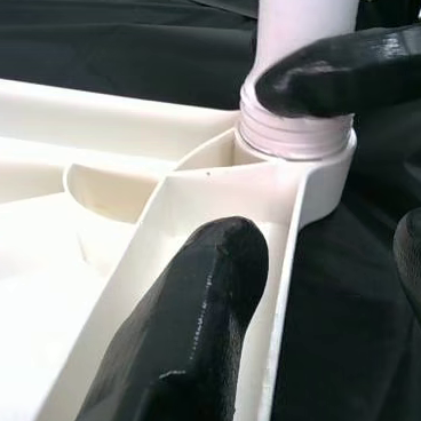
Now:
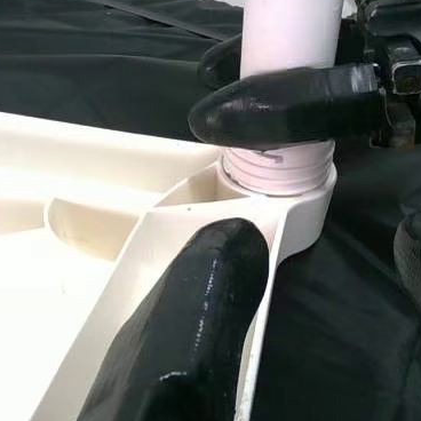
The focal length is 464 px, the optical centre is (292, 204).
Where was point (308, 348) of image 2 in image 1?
[330, 311]
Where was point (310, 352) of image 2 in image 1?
[332, 316]
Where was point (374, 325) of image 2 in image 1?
[395, 288]
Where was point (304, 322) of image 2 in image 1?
[325, 286]
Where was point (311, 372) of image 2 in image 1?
[334, 335]
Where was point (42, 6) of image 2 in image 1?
out of view
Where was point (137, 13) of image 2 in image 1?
out of view
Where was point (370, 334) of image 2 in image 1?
[391, 297]
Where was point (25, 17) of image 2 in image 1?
out of view
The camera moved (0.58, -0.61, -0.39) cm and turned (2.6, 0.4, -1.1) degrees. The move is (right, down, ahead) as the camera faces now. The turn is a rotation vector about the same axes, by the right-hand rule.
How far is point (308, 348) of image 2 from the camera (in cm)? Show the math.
Same point in image 1: (330, 311)
Lens distortion: small
With the camera's turn undone = (330, 311) rotated by (-2.6, -0.4, 1.1) degrees = (325, 334)
Shift in x = 325 - 308 = 17 px
Pixels from centre = 325 - 292 = 33 px
Depth = (focal length × move right - pixels from centre × move ahead) / shift = (464 × 0.58 - 33 × (-0.39)) / 17 = (269.12 - (-12.87)) / 17 = 281.99 / 17 = 16.6 cm
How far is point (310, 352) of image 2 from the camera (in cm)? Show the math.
Same point in image 1: (332, 316)
Lens distortion: small
With the camera's turn undone = (332, 316) rotated by (-2.6, -0.4, 1.1) degrees = (327, 339)
Shift in x = 327 - 310 = 17 px
Pixels from centre = 327 - 292 = 35 px
Depth = (focal length × move right - pixels from centre × move ahead) / shift = (464 × 0.58 - 35 × (-0.39)) / 17 = (269.12 - (-13.65)) / 17 = 282.77 / 17 = 16.6 cm
